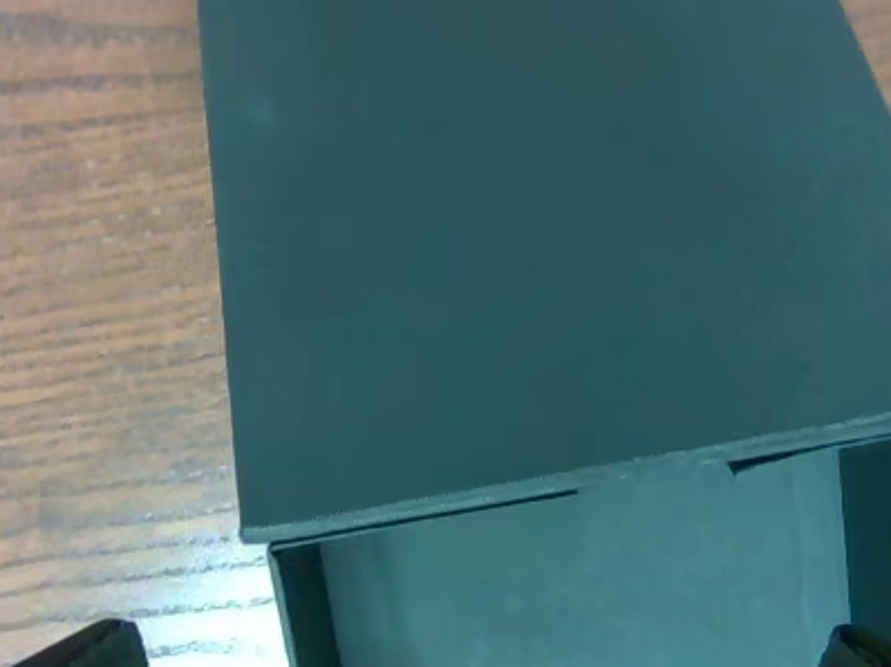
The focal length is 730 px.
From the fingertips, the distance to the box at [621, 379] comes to 103 millimetres.
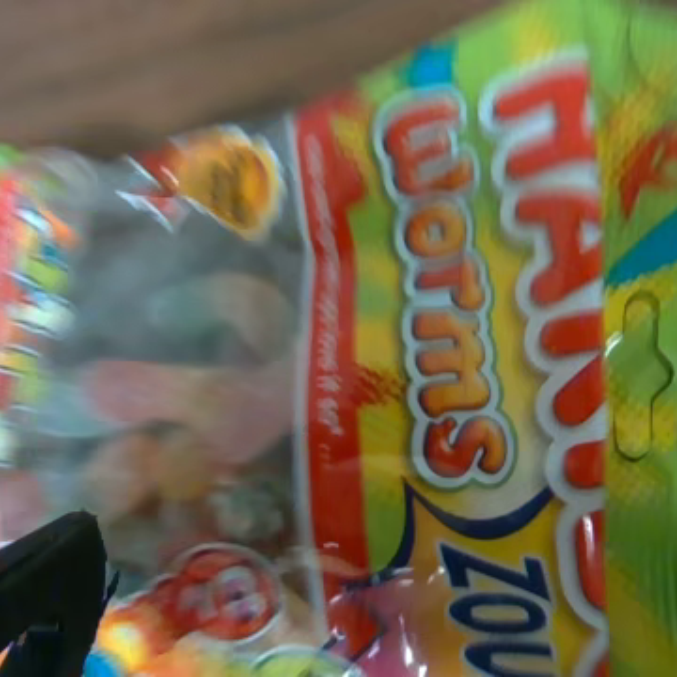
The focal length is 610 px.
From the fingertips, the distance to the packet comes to 39 millimetres.
